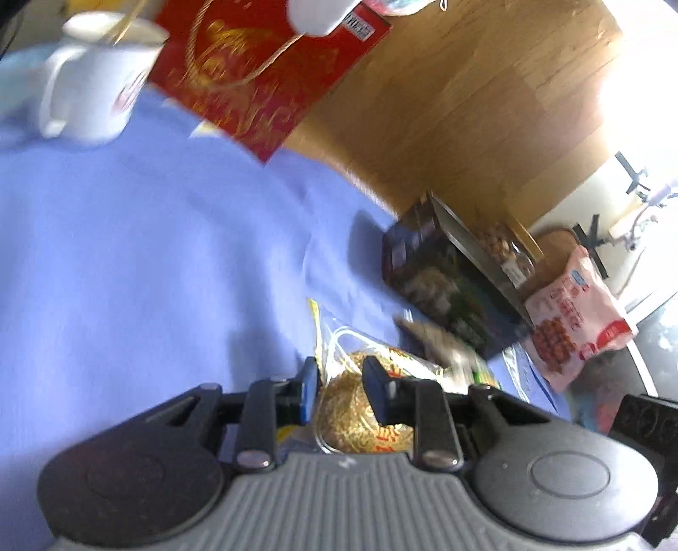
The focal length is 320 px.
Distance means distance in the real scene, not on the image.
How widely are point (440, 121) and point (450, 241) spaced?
0.213 m

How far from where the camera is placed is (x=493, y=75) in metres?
0.320

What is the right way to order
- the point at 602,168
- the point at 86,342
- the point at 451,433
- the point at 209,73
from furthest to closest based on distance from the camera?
the point at 602,168 > the point at 209,73 > the point at 86,342 > the point at 451,433

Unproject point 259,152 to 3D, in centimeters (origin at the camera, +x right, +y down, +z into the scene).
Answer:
(-8.9, -14.1, 29.2)

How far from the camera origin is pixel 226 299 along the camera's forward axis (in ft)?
0.563

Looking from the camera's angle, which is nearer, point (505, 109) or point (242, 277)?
point (242, 277)

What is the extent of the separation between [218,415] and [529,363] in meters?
0.571

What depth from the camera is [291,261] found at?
231 millimetres

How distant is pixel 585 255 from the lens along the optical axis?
0.487m

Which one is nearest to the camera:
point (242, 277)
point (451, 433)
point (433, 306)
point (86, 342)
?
point (451, 433)

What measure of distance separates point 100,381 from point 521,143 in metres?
0.536

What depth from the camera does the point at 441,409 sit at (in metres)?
0.082

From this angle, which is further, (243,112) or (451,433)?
(243,112)

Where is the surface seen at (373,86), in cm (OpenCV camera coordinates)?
(3.6, -26.9, 35.2)

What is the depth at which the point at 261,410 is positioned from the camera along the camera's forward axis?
0.264 ft

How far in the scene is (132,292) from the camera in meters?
0.132

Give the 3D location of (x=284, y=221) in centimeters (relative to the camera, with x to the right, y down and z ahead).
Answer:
(-5.1, -5.7, 25.3)

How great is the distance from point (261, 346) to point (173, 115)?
230 mm

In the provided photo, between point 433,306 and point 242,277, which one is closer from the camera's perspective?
point 242,277

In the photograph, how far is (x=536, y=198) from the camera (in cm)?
45.5

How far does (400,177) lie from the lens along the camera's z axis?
1.469 feet

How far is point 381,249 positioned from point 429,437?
30.3cm

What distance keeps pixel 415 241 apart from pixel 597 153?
408 mm
